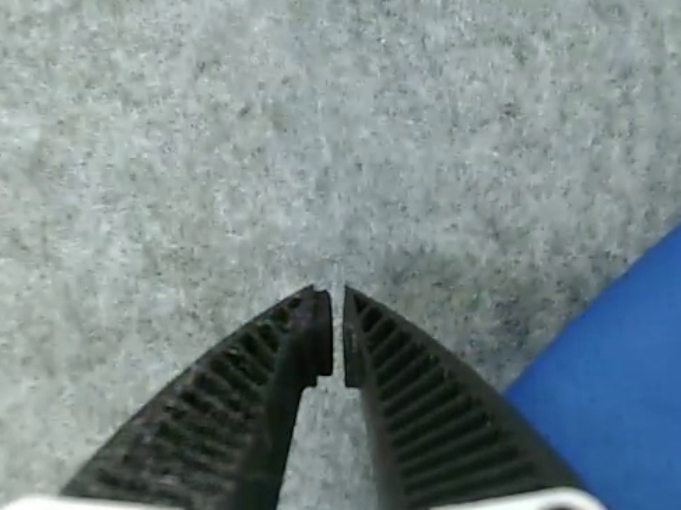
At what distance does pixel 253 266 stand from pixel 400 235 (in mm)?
35

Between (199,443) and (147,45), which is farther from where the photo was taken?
(147,45)

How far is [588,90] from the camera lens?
14.8 cm

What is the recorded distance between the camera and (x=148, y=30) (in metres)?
0.15

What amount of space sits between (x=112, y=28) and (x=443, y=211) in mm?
92

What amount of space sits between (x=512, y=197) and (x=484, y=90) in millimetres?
26

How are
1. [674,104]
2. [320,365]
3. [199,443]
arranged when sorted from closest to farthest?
1. [199,443]
2. [320,365]
3. [674,104]

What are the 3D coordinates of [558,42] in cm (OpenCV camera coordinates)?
(5.2, -5.0, 14.9)

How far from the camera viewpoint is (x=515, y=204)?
0.479 feet

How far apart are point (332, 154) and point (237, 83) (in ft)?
0.10

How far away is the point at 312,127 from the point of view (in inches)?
5.91

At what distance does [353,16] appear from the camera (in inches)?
5.97

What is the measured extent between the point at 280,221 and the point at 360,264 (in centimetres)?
2.1

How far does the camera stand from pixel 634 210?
14.5cm

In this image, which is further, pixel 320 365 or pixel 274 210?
pixel 274 210

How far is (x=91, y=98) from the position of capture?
0.15 m

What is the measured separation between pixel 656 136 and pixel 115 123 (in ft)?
0.42

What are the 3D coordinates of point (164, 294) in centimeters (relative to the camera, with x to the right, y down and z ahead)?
(-4.1, 0.9, 14.9)

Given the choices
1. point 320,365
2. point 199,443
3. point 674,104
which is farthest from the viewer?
point 674,104

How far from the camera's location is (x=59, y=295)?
151 millimetres

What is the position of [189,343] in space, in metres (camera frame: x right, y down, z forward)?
(-0.035, 0.020, 0.148)

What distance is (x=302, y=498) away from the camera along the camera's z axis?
0.468ft

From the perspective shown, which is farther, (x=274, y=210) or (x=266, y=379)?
(x=274, y=210)
